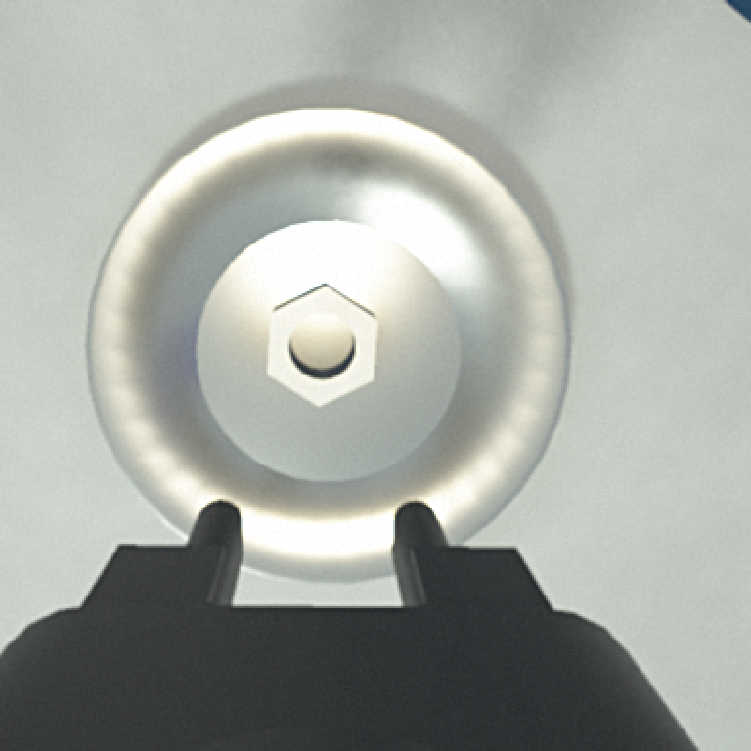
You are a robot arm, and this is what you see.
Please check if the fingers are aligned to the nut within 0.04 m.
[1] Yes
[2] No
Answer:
[1] Yes
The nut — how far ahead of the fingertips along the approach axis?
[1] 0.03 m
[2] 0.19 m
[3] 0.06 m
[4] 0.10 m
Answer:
[4] 0.10 m
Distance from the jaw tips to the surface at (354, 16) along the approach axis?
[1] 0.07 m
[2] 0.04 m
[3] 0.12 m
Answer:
[3] 0.12 m
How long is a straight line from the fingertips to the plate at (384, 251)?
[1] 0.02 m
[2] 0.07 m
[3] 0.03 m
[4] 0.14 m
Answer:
[4] 0.14 m
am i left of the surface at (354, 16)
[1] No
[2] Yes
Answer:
[2] Yes
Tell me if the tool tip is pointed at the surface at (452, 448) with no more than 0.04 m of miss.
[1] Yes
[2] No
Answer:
[2] No
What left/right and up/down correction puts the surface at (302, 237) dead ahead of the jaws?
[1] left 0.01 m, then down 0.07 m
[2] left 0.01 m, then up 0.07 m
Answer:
[2] left 0.01 m, then up 0.07 m
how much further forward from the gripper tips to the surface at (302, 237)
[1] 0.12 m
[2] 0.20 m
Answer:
[1] 0.12 m
